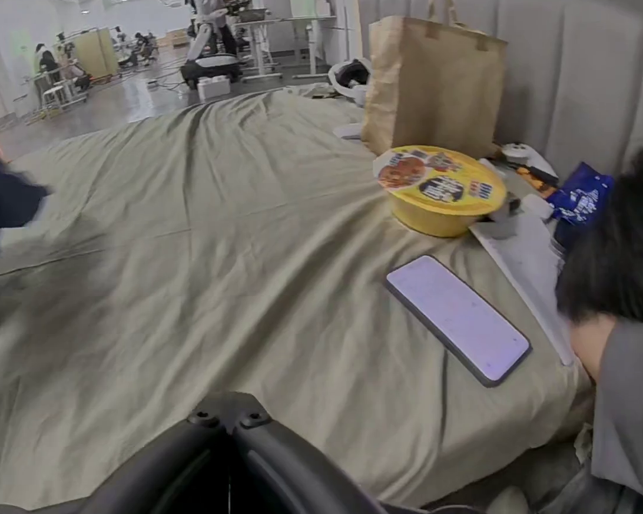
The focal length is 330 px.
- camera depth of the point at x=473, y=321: 33 cm
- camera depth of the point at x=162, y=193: 54 cm
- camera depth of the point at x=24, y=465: 17 cm
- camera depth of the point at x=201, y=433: 8 cm
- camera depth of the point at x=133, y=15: 480 cm
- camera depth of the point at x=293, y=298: 36 cm
